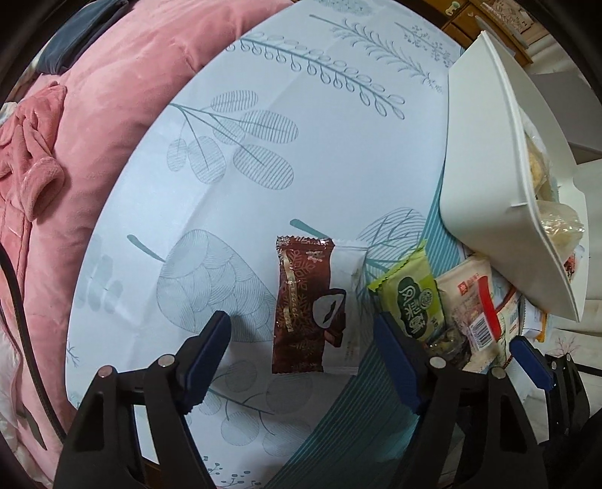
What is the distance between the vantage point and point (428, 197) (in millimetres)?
154

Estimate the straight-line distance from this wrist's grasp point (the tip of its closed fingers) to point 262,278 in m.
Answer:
0.030

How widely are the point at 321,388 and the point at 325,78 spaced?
0.742 ft

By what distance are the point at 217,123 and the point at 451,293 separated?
0.667ft

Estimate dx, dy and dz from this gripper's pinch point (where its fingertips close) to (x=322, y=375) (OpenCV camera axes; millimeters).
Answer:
(15, 43, 6)

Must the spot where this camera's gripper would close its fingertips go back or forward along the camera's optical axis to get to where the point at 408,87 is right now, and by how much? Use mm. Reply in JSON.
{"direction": "forward", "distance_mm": 26}

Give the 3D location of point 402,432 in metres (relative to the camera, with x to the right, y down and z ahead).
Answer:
(0.093, 0.162, 0.150)

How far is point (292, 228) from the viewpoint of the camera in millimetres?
134

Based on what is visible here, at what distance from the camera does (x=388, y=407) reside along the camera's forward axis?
0.147 m

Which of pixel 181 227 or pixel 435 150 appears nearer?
pixel 181 227

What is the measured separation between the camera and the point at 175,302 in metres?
0.121

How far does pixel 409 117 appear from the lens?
6.07 inches

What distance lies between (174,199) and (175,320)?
73 mm

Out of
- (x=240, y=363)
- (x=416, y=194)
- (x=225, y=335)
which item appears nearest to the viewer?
(x=225, y=335)

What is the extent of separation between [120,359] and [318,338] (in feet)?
0.444

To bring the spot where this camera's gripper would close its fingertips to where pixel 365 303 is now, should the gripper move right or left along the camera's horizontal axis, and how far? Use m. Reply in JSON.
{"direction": "right", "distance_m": 0.042}

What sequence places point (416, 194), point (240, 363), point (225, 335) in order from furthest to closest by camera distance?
1. point (416, 194)
2. point (240, 363)
3. point (225, 335)

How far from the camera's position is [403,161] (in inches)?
5.92

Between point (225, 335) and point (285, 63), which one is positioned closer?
point (225, 335)

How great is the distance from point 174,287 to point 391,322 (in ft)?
0.391

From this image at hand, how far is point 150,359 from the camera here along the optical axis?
0.381 ft

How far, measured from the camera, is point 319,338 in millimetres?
124

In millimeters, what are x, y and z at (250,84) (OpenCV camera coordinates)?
(-36, -123, 131)

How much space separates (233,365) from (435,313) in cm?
13.6

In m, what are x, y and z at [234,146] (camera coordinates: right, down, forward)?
(-0.040, -0.067, 0.129)

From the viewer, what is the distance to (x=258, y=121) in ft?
0.432

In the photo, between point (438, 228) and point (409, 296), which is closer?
point (409, 296)
